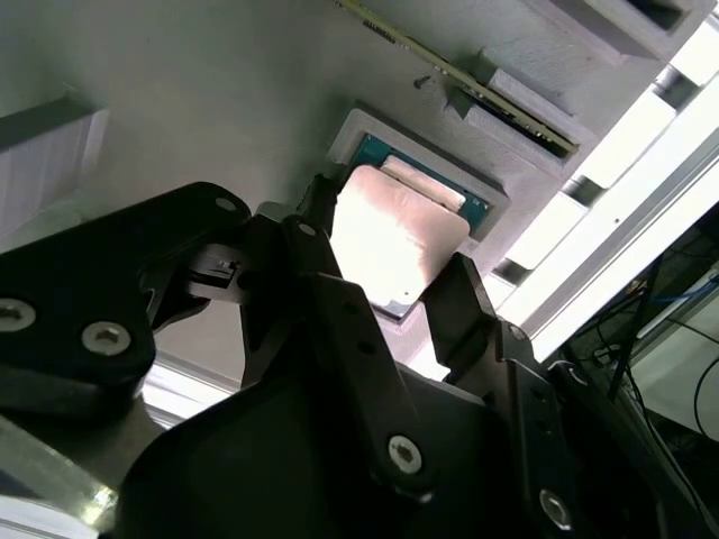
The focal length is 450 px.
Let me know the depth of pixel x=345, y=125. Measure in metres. 0.129 metres
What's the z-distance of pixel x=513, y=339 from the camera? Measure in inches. 4.7 inches
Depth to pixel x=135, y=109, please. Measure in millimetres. 141 millimetres
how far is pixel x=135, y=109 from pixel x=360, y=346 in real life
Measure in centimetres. 11.3 centimetres
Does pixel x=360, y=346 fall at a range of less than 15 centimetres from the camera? Yes
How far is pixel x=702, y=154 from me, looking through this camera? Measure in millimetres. 149 millimetres
